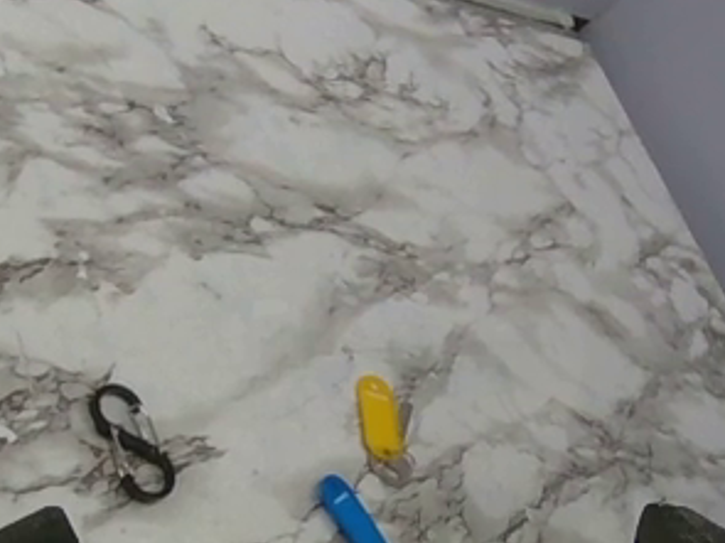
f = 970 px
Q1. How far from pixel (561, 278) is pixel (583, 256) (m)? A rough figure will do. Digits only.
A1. 0.05

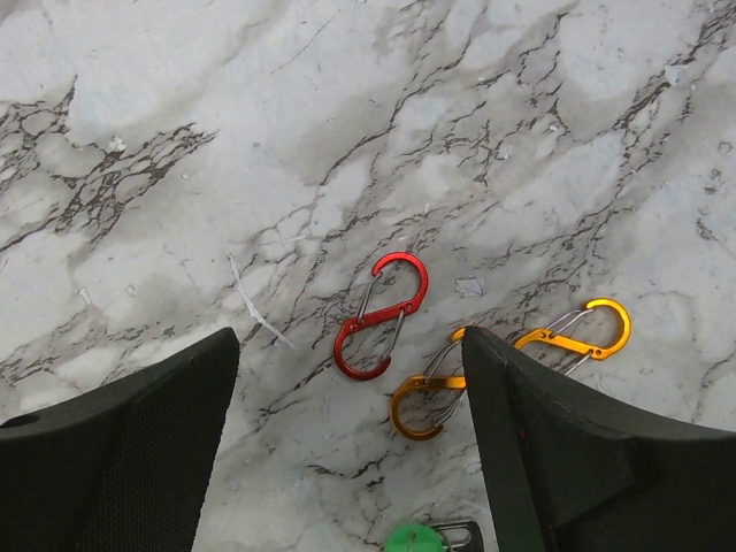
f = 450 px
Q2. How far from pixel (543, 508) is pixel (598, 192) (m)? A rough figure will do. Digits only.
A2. 0.14

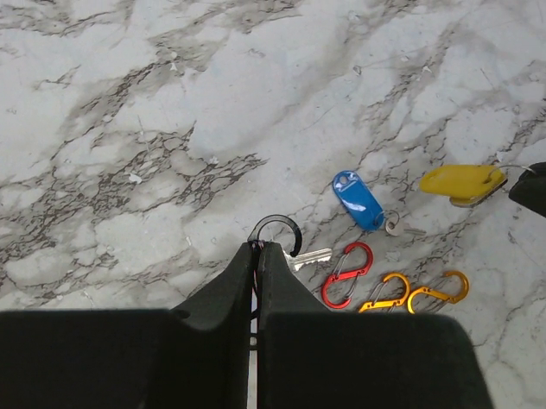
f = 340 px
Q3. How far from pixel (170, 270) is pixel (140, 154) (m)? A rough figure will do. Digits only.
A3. 0.08

